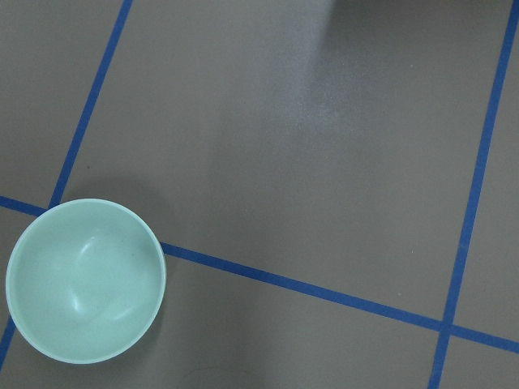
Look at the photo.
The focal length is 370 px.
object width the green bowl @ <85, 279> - 13.2 cm
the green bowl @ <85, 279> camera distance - 35.5 cm
